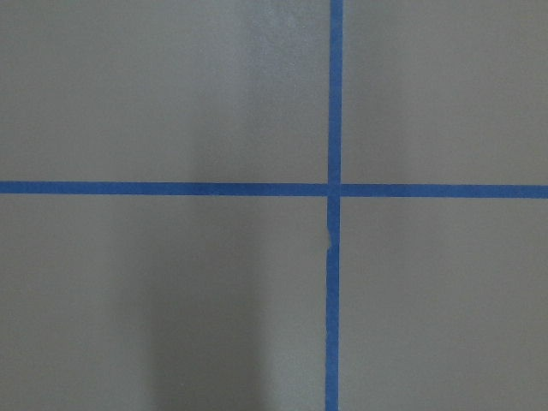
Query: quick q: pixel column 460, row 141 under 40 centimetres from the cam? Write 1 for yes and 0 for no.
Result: 1
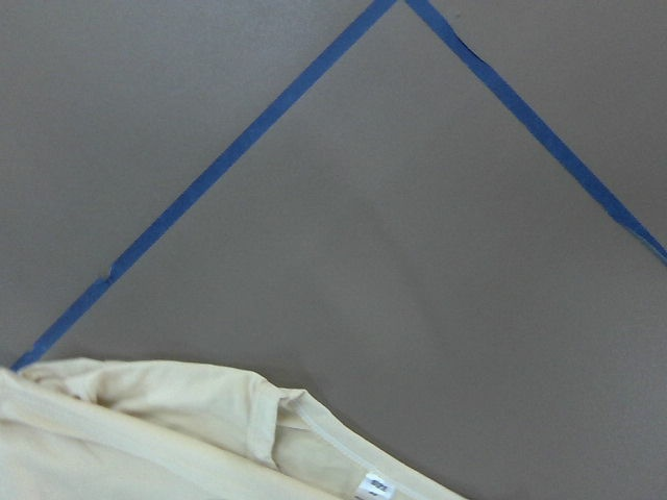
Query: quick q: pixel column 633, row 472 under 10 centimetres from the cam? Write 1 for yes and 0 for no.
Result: 0
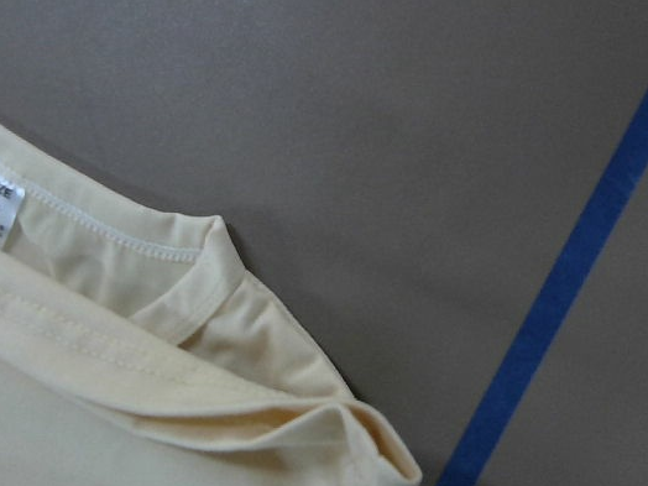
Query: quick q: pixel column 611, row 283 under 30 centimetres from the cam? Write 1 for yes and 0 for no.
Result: 1
